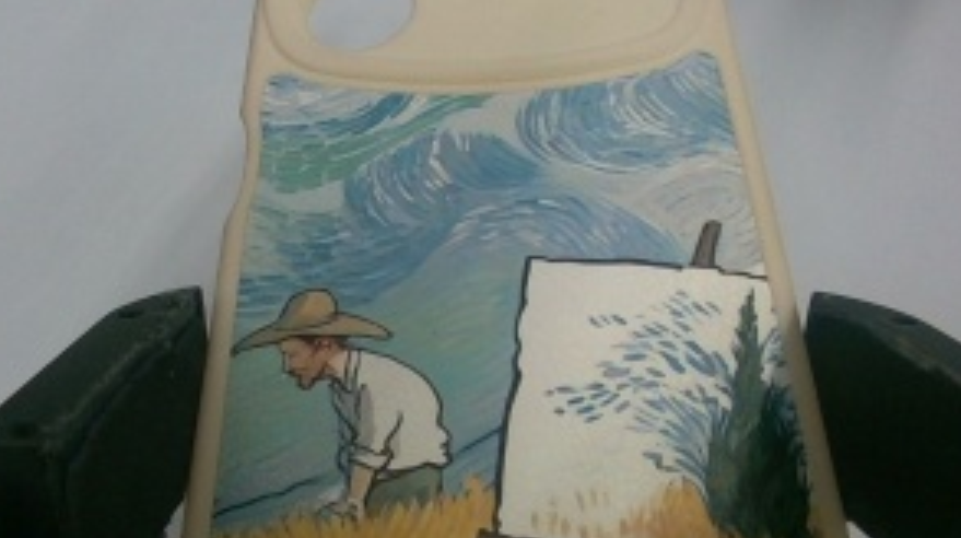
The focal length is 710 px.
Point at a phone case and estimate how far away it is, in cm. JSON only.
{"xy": [513, 490], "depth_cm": 7.7}
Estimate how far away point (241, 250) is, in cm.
9.2
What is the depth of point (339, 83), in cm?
10.2
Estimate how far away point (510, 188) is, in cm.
9.4
